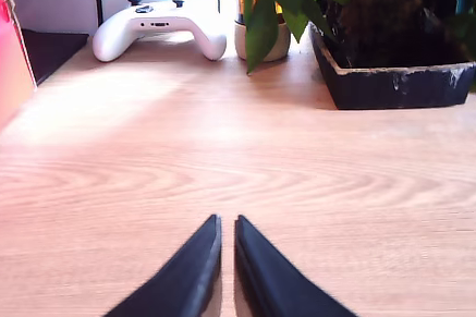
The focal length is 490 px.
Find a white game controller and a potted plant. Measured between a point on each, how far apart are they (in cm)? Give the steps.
White game controller: at (136, 22), depth ≈ 58.8 cm
Potted plant: at (385, 51), depth ≈ 49.3 cm
Gap across the image ≈ 26.7 cm
Depth gap = 58.8 - 49.3 = 9.5 cm
Total distance = √(gap across the image² + depth gap²) = √(26.7² + 9.5²) = 28.3 cm
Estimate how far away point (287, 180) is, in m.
0.367
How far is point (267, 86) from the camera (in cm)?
50.1
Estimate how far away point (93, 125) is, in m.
0.451
